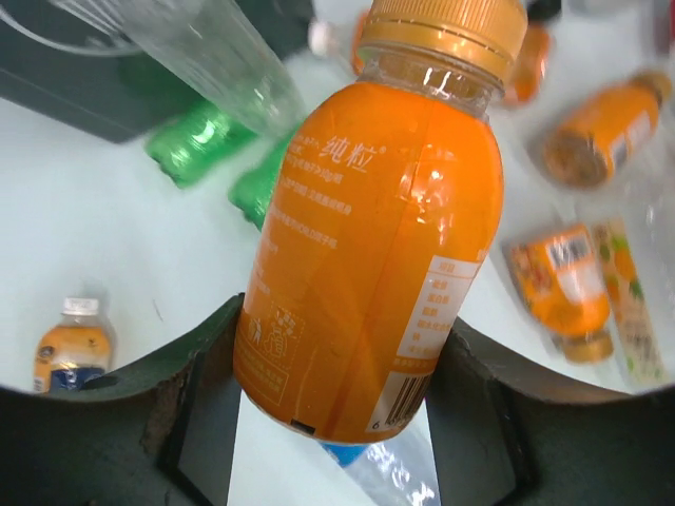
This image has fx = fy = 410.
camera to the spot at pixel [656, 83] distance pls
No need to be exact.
~14 in
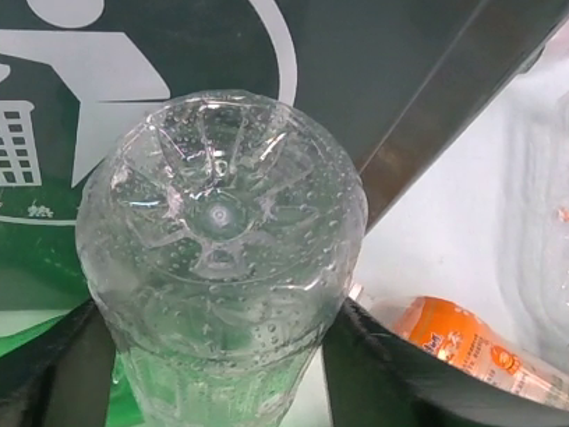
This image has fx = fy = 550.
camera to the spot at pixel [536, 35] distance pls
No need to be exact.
~6 in
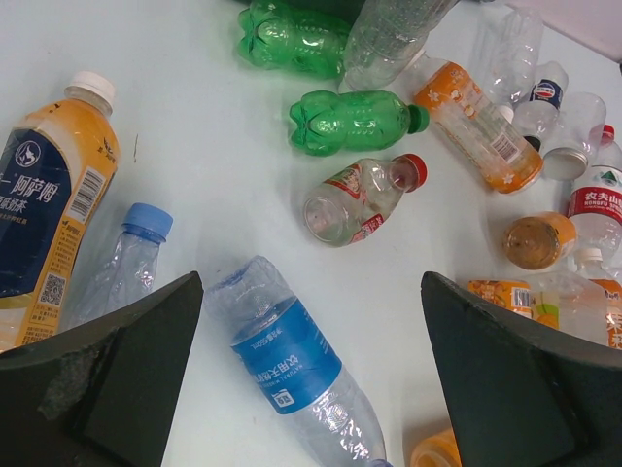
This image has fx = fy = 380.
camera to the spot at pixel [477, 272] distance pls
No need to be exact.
~18 in
